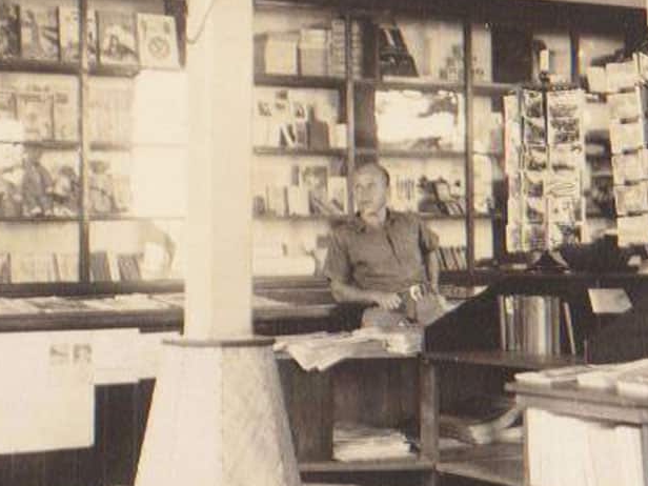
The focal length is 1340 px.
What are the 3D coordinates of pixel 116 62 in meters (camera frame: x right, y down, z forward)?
(-1.12, -0.98, 7.30)

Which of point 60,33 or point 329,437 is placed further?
point 60,33

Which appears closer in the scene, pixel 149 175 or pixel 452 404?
pixel 452 404

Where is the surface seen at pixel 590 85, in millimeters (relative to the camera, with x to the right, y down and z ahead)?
(1723, -1016, 8630)

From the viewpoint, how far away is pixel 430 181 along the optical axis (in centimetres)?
844

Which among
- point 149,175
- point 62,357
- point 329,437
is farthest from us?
point 149,175

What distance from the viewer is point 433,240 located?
6.89 metres

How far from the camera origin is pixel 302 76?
787cm

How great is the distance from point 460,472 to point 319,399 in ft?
1.94

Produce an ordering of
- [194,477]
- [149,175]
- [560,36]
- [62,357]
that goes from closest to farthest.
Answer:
1. [194,477]
2. [62,357]
3. [149,175]
4. [560,36]

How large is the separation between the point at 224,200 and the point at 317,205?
4.82m

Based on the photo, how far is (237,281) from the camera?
10.3ft

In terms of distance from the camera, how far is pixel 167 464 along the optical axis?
119 inches

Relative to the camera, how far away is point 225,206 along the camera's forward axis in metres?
3.14

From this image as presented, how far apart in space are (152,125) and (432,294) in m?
2.13

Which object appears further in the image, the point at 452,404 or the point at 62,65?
the point at 62,65

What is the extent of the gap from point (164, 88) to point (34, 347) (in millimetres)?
1918

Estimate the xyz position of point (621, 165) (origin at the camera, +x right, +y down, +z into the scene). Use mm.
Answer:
(1205, -314, 5409)

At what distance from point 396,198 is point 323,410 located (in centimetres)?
351

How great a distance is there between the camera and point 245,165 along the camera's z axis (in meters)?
3.18

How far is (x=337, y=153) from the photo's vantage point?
8037 millimetres

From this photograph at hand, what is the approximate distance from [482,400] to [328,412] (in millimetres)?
801

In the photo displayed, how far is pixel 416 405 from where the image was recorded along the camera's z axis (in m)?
5.57
